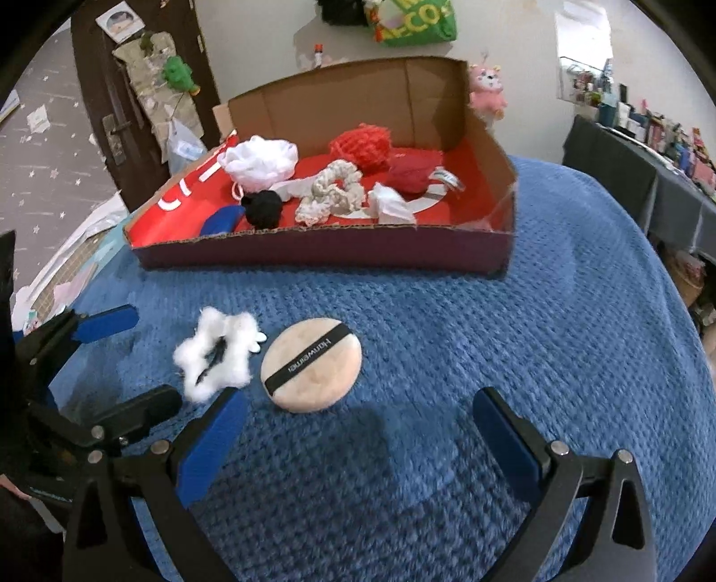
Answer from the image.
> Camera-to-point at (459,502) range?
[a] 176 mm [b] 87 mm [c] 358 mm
b
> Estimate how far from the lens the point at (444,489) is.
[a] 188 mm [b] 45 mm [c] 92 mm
c
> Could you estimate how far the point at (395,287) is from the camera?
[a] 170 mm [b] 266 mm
a
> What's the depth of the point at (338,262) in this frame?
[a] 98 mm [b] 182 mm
b
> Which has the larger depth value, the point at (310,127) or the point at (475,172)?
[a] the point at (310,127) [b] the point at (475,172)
a
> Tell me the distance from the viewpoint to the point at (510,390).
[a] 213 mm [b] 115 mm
b
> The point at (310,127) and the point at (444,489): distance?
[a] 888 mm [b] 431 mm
b
